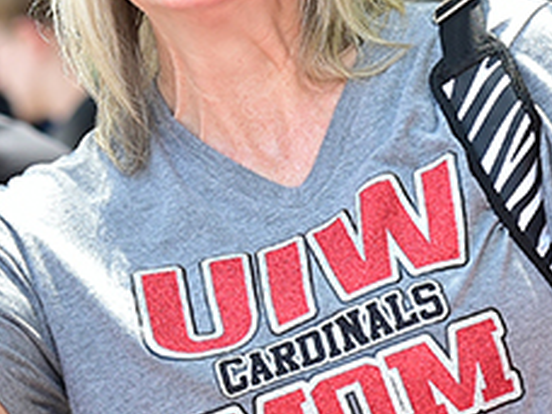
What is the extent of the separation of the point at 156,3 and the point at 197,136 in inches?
6.5

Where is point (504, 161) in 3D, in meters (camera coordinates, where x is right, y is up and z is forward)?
(0.25, 0.05, 2.27)

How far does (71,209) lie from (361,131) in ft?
1.13

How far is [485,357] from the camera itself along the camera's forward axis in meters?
2.22

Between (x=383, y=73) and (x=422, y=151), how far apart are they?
13 centimetres

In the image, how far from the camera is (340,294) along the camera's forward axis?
7.39 ft

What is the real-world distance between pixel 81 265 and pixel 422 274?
1.27ft

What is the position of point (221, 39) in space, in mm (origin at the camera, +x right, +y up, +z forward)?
(-63, 193, 2411)

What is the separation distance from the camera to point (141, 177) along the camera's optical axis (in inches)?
94.8

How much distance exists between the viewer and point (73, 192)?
2.41m

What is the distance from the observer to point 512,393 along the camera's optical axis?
87.3 inches

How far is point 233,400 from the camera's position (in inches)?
88.8

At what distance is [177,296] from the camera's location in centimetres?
230

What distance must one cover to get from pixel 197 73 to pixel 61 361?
371mm

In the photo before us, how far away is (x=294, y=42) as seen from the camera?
95.5 inches

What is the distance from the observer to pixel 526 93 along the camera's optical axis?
2319 mm

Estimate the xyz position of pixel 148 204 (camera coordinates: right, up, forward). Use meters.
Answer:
(-0.14, 0.00, 2.37)

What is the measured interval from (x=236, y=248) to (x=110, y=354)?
182 millimetres
